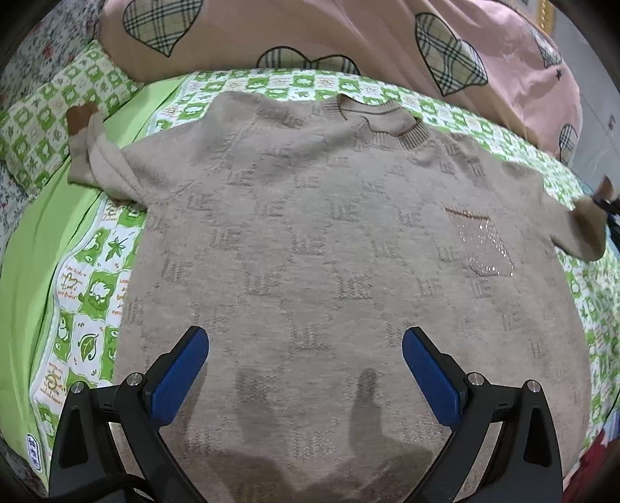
pixel <136, 240> depth value: 197 millimetres.
pixel <295, 135> camera distance: 244 millimetres.
sensor-to-pixel <133, 180> distance: 226 millimetres.
